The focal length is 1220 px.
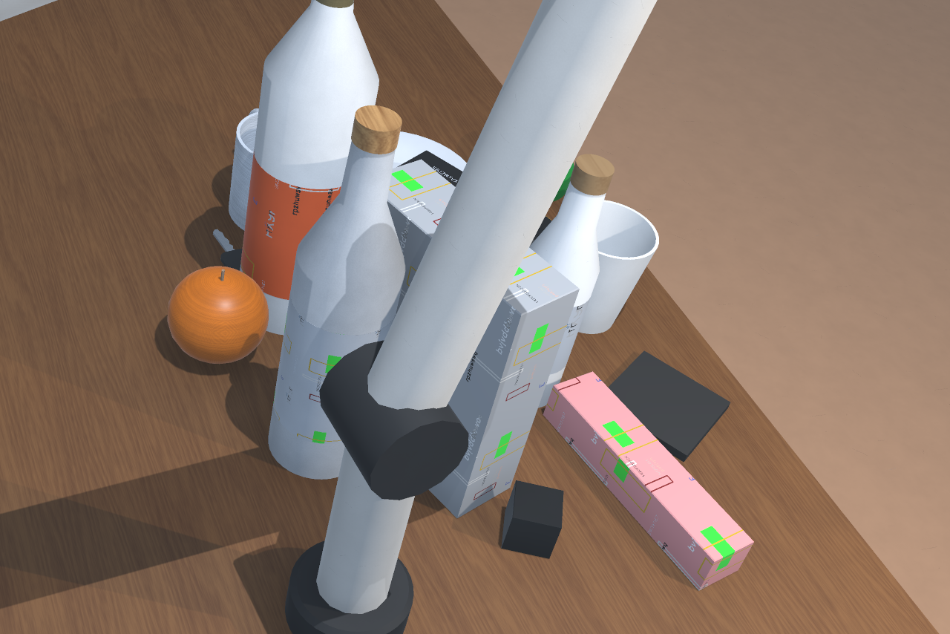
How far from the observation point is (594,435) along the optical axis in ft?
3.24

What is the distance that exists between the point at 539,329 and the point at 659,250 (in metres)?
1.76

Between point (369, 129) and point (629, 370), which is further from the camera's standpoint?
point (629, 370)

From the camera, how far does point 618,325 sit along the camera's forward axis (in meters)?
1.16

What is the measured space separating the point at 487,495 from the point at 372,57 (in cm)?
67.4

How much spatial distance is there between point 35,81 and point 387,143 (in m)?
0.64

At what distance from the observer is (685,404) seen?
107.7cm

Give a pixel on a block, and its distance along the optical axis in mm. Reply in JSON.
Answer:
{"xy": [533, 520], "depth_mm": 899}

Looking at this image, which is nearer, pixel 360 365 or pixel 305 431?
pixel 360 365

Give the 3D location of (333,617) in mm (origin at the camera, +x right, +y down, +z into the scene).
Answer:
(-93, 197, 802)

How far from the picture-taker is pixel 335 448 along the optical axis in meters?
0.92

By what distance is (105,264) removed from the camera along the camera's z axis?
106.6 cm

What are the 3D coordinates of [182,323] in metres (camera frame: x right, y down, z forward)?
(-0.229, 0.005, 0.959)

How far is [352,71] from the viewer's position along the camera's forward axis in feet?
2.96

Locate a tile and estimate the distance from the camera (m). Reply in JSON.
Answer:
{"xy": [669, 404], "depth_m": 1.073}

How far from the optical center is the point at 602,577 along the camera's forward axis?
0.92m

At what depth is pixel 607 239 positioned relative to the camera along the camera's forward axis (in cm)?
114.6

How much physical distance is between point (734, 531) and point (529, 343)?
23.9 cm

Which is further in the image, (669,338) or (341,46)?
(669,338)
